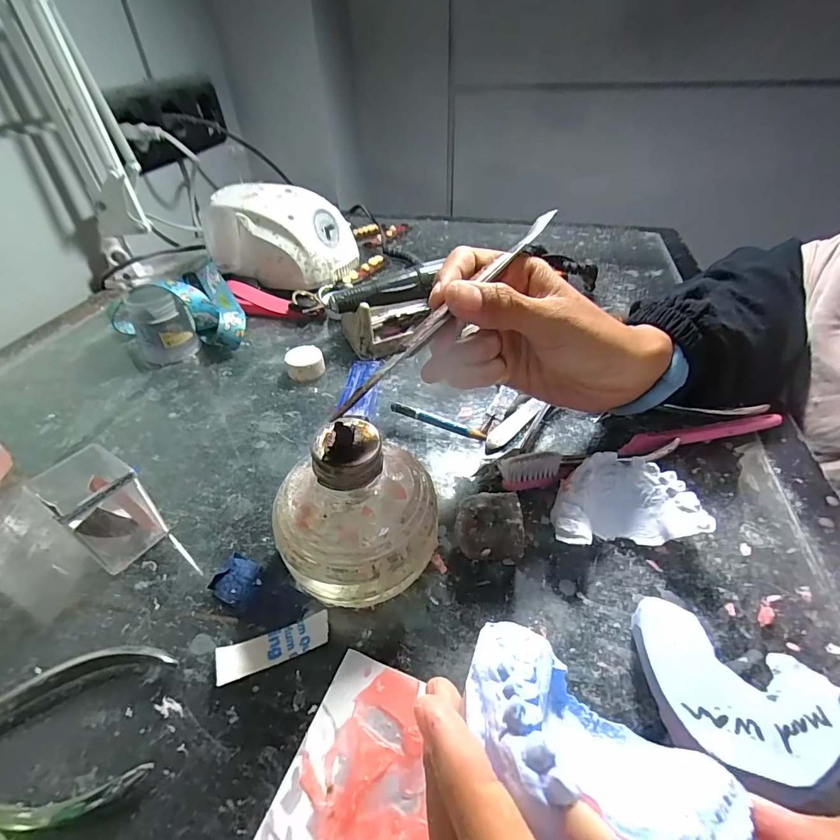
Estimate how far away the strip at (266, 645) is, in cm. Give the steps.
Edges: (215, 669), (328, 627)
Actual size: about 5.3 cm
Apparent size = sqrt((328 - 215)^2 + (669 - 627)^2) = 121 px
Focal length: about 430 px
Depth = focal length * actual size / apparent size = 430 * 5.3 / 121 = 18.8 cm
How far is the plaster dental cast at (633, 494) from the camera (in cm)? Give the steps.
Edges: (550, 520), (716, 522)
Actual size: about 8.6 cm
Apparent size = sqrt((716 - 550)^2 + (522 - 520)^2) = 166 px
Depth = focal length * actual size / apparent size = 430 * 8.6 / 166 = 22.3 cm
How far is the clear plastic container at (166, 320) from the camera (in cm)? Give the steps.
Edges: (147, 284), (176, 363)
Actual size: about 6.9 cm
Apparent size = sqrt((176 - 147)^2 + (363 - 284)^2) = 84 px
Depth = focal length * actual size / apparent size = 430 * 6.9 / 84 = 35.3 cm
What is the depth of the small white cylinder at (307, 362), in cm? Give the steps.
Edges: (285, 363), (324, 363)
Actual size: about 3.1 cm
Apparent size = 324 - 285 = 39 px
Depth = focal length * actual size / apparent size = 430 * 3.1 / 39 = 34.2 cm
